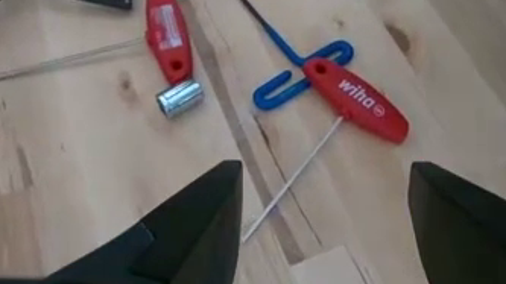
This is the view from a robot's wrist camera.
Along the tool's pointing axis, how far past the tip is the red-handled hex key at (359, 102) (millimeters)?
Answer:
about 186 mm
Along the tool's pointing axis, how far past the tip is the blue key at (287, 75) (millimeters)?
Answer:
about 210 mm
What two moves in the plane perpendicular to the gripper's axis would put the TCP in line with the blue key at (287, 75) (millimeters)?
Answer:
left 7 mm, down 47 mm
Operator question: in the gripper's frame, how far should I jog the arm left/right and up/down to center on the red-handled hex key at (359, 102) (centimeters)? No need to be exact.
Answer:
right 4 cm, down 6 cm
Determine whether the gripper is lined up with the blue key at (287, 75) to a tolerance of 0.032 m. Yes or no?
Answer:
no
